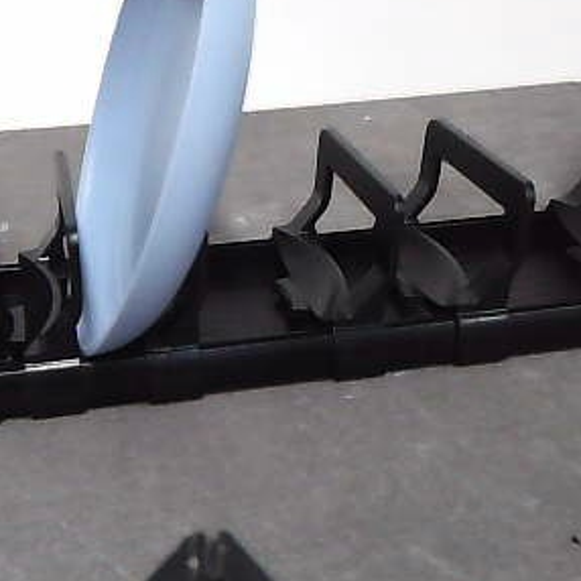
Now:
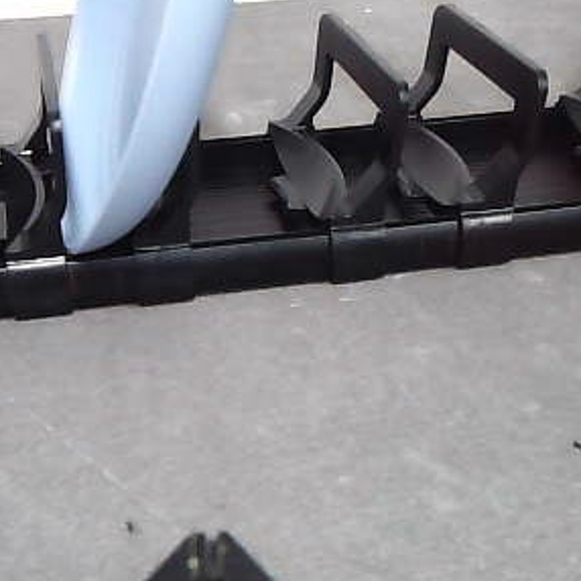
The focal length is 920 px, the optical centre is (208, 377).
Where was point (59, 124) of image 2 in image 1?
[76, 235]
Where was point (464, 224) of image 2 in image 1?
[460, 324]
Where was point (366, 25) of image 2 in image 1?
[366, 133]
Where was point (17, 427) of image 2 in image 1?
[33, 524]
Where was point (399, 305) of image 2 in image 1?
[400, 402]
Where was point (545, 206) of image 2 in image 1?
[539, 306]
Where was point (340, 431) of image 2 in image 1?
[345, 527]
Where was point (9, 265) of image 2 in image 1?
[26, 366]
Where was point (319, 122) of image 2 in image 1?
[322, 227]
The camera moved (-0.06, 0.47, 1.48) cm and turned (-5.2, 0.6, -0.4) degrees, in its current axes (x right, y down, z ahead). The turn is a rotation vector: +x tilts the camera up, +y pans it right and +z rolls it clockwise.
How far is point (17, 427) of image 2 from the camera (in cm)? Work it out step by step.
In image 1: (33, 524)
Lens distortion: small
Corrected for the turn = (33, 524) rotated by (5.2, -0.6, 0.4) degrees = (24, 438)
Disparity in y = 438 - 427 = 11 px
Pixels from centre = 438 - 377 = 61 px
Depth = (focal length * move down - pixels from centre * move ahead) / disparity = (920 * 0.47 - 61 * 1.48) / 11 = (432.4 - 90.28) / 11 = 342.12 / 11 = 31.1 cm
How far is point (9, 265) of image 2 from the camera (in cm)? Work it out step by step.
In image 1: (26, 366)
Lens distortion: small
Corrected for the turn = (26, 366) rotated by (5.2, -0.6, 0.4) degrees = (15, 281)
Disparity in y = 281 - 265 = 16 px
Pixels from centre = 281 - 377 = -96 px
Depth = (focal length * move down - pixels from centre * move ahead) / disparity = (920 * 0.47 - (-96) * 1.48) / 16 = (432.4 - (-142.08)) / 16 = 574.48 / 16 = 35.9 cm
